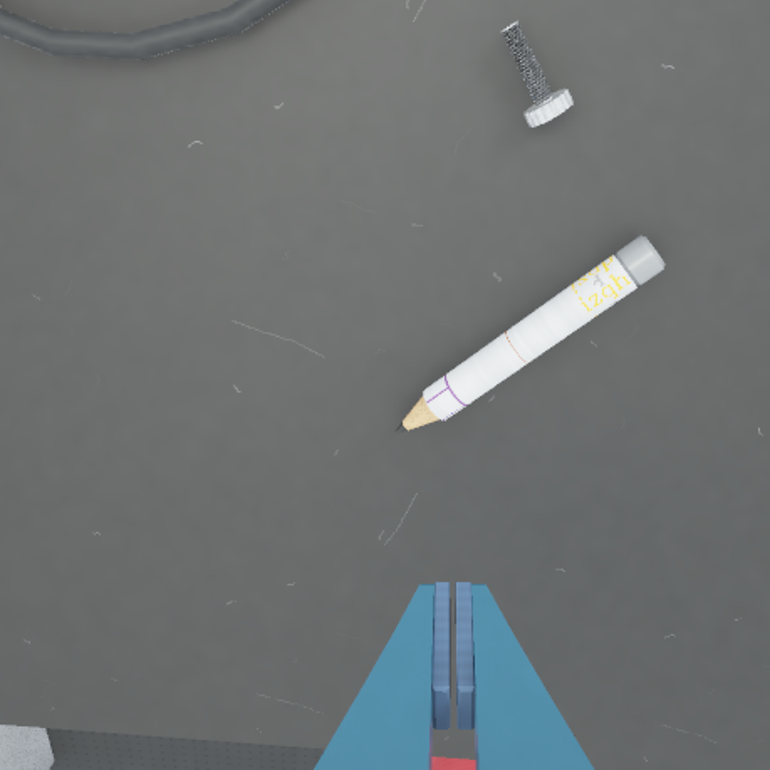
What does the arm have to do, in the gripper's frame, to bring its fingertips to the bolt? Head 2.0 cm right, 7.3 cm up and 9.6 cm forward.
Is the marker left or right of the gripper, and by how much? It comes to 2.4 cm right.
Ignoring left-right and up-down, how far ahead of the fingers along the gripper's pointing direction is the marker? That'd be 9.4 cm.
